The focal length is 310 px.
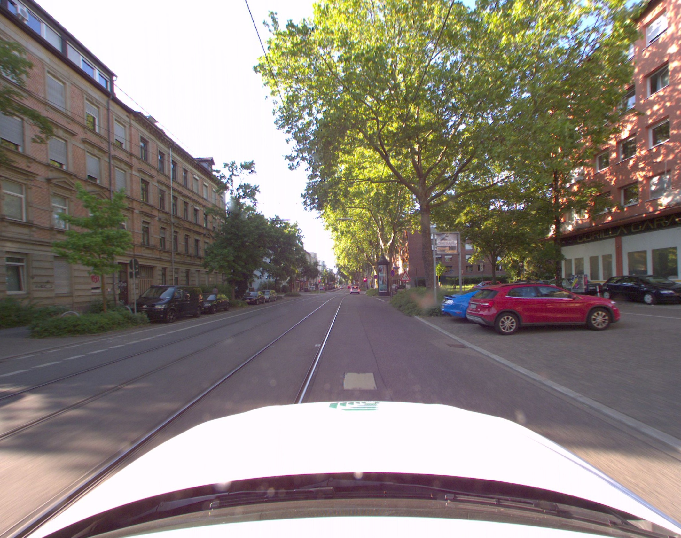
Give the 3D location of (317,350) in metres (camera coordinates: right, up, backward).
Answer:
(-0.53, -1.88, -7.16)

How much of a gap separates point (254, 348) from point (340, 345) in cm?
215

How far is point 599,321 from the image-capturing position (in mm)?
8870

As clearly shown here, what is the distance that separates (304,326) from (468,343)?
5977mm

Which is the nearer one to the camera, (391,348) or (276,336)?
(391,348)

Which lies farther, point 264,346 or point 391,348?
point 264,346

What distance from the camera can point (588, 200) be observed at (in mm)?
17689

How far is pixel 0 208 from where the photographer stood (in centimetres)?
1518

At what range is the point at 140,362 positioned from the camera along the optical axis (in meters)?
6.65

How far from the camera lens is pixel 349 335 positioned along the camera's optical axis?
931cm

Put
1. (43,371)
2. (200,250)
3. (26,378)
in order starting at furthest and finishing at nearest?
(200,250) > (43,371) > (26,378)

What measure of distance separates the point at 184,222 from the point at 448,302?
28.4 metres

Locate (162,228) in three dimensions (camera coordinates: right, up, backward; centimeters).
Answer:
(-1577, 353, -2832)

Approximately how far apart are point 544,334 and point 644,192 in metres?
15.6

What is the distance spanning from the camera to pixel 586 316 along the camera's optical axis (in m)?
8.90

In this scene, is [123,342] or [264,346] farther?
[123,342]

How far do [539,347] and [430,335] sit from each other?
3.03 meters

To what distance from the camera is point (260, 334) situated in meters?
10.1

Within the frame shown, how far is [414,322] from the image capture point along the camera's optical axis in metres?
12.8

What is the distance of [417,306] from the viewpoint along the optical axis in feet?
50.4

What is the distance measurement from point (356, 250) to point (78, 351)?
162 feet

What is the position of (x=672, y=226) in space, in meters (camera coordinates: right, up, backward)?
(17.61, 2.19, -15.97)

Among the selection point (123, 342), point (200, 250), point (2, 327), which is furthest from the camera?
point (200, 250)
